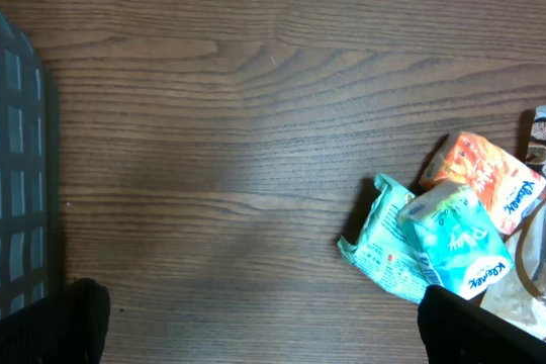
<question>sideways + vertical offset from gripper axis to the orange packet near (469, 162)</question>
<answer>16.1 cm right, 2.4 cm down.</answer>
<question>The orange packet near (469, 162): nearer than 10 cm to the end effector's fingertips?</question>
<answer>No.</answer>
